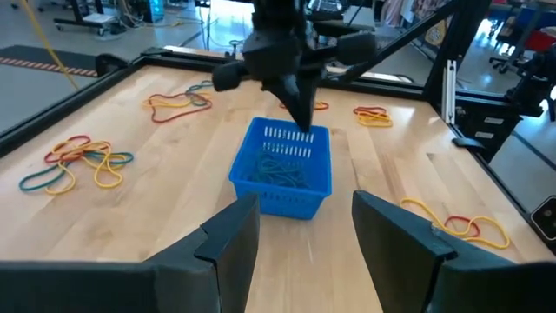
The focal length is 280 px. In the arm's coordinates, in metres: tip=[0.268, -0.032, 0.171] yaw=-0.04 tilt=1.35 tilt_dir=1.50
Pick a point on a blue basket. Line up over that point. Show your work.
Blue basket: at (279, 148)
Spot straight below the gripper: below the image
Offset right in the image ≈ 0.005 m
Offset up in the image ≈ 0.294 m
Image right, in the arm's axes = (cos(yaw), sin(yaw)) = (cos(-0.04), sin(-0.04)) = (0.999, -0.040)
Image up, in the arm's axes = (-sin(yaw), cos(yaw)) = (0.040, 0.999)
Move = offset right · image right + offset up · image up = 0.005 · (0.999, -0.040) + 0.294 · (0.040, 0.999) = (0.017, 0.294) m
New position = tip + move = (0.268, -0.032) + (0.017, 0.294) = (0.285, 0.262) m
Distance to move = √(0.017² + 0.294²) = 0.294 m
Lined up before moving (within 0.02 m)? 0.294 ≥ 0.02, so no
